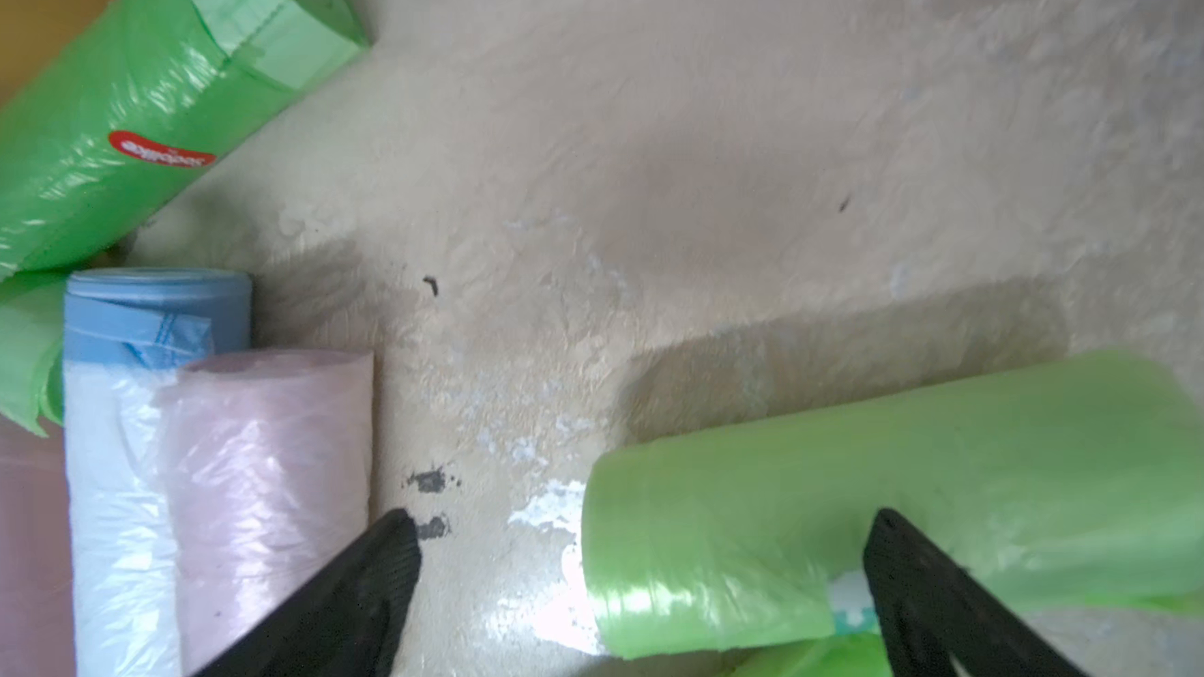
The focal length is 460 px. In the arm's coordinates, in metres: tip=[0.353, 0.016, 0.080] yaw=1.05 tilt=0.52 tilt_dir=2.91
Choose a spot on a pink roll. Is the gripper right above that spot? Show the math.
Pink roll: pixel (264, 465)
Spot straight below the gripper: (656, 505)
Offset right in the picture ≈ -0.116 m
Offset up in the picture ≈ 0.003 m
Picture right, in the arm's axes = (cos(yaw), sin(yaw)) = (cos(1.05), sin(1.05)) = (0.498, 0.867)
Picture up, in the arm's axes = (-sin(yaw), cos(yaw)) = (-0.867, 0.498)
Move = offset right × picture right + offset up × picture up = -0.116 × (0.498, 0.867) + 0.003 × (-0.867, 0.498) = (-0.060, -0.099) m
Target = tip + move = (0.353, 0.016) + (-0.060, -0.099) = (0.293, -0.083) m
Length of the move = √((-0.060)² + (-0.099)²) = 0.116 m
Lined up (within 0.02 m)? 0.116 ≥ 0.02, so no
